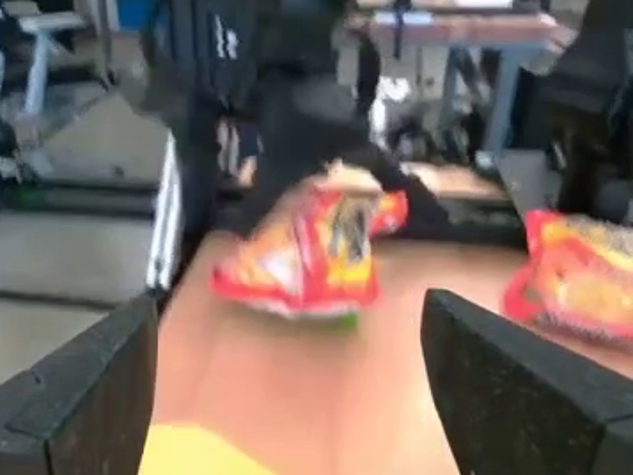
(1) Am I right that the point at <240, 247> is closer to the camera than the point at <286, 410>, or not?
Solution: No.
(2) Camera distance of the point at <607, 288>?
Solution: About 0.445 m.
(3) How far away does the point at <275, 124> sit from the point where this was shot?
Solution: About 0.355 m.
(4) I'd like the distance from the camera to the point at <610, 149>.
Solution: About 0.509 m.
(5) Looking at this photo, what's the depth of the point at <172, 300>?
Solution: About 0.469 m.
